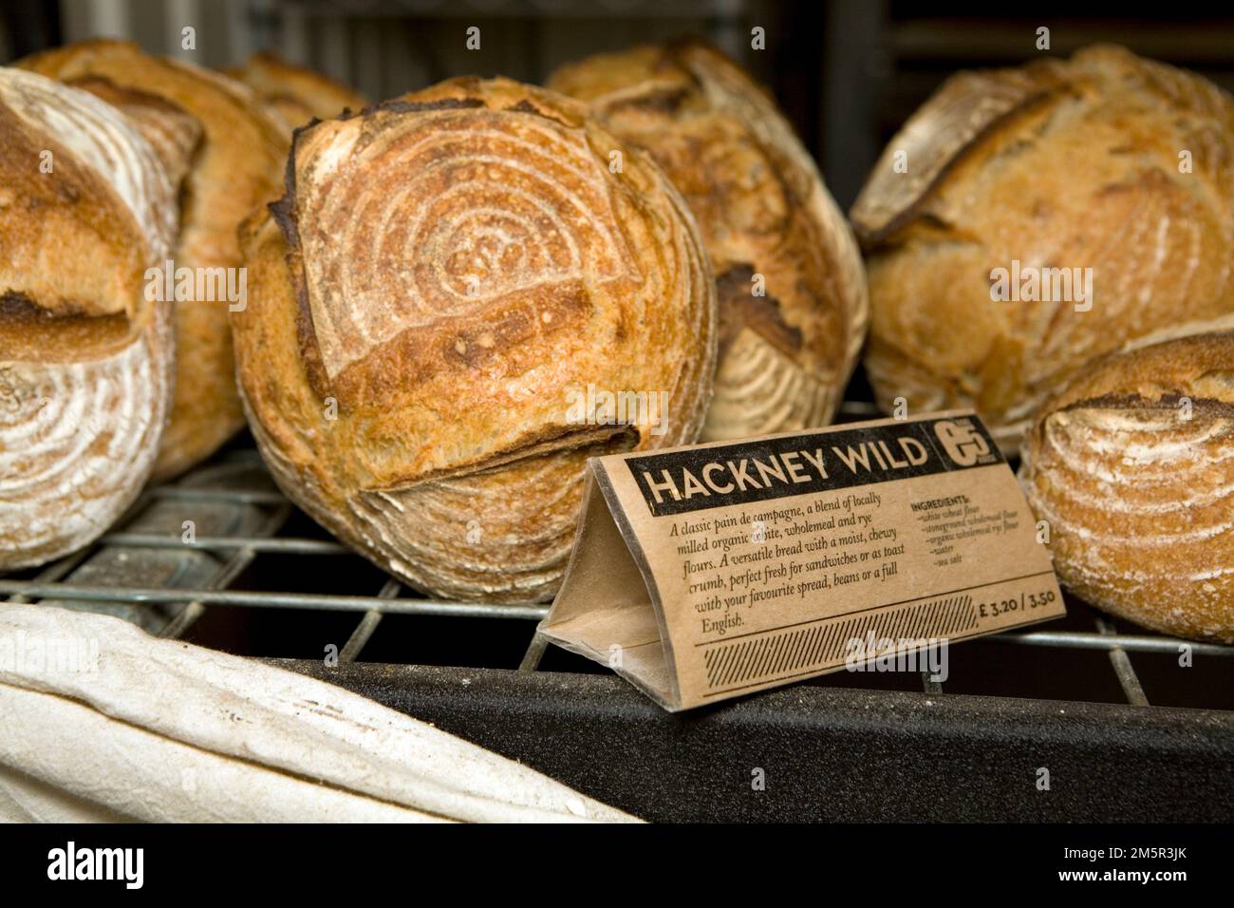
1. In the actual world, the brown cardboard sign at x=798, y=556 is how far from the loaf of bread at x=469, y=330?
approx. 0.159 meters
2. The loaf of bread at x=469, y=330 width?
approx. 0.207 meters
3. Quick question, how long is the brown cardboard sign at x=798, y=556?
approx. 0.186 meters
